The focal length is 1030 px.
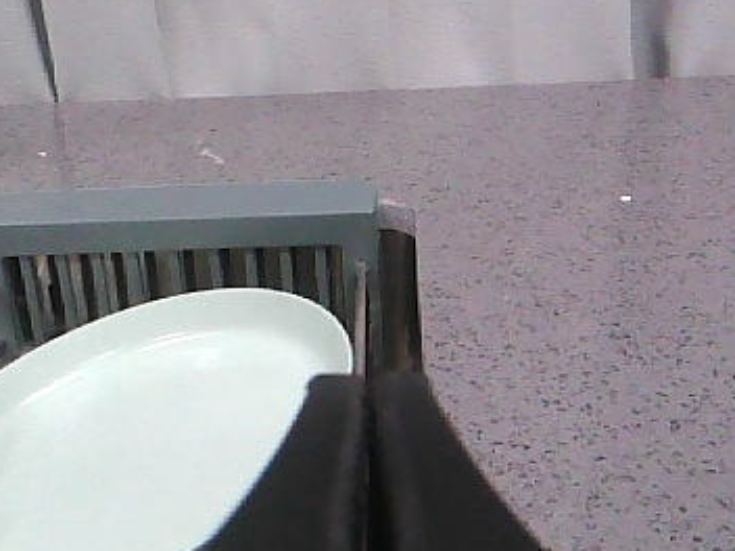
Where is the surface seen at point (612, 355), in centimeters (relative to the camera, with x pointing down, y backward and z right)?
(2.9, -37.4, 8.9)

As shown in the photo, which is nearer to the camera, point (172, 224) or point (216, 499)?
point (216, 499)

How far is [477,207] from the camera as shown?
494 millimetres

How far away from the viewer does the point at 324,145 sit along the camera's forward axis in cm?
57.9

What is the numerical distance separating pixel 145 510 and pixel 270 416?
0.057 meters

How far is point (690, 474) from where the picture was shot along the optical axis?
318 millimetres

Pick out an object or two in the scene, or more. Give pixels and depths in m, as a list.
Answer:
- drying rack (176,226): 0.489 m

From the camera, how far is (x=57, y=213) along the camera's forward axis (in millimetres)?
499

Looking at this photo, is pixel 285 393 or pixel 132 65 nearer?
pixel 285 393

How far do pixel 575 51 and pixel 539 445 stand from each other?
374 millimetres

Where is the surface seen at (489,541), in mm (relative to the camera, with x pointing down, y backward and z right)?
(21, -82, 10)

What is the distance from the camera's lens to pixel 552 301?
0.408 metres

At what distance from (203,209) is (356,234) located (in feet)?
0.246

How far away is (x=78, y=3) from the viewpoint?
636mm

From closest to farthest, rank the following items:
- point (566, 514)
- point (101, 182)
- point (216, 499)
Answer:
point (566, 514) < point (216, 499) < point (101, 182)

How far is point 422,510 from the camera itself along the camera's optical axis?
86mm

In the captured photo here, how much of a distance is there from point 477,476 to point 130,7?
1.951 ft

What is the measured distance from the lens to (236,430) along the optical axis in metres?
0.396
